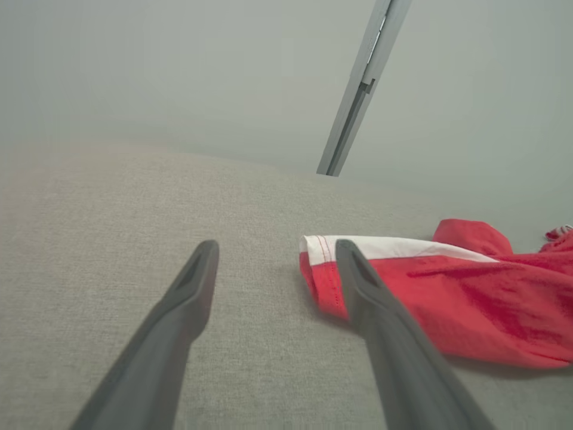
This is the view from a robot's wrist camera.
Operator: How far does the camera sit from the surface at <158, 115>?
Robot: 66.7 centimeters or so.
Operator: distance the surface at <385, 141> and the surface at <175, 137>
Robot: I get 52.8 centimeters.
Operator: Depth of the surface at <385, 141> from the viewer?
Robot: About 77.7 centimeters.
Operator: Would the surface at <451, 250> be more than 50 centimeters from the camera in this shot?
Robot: No.
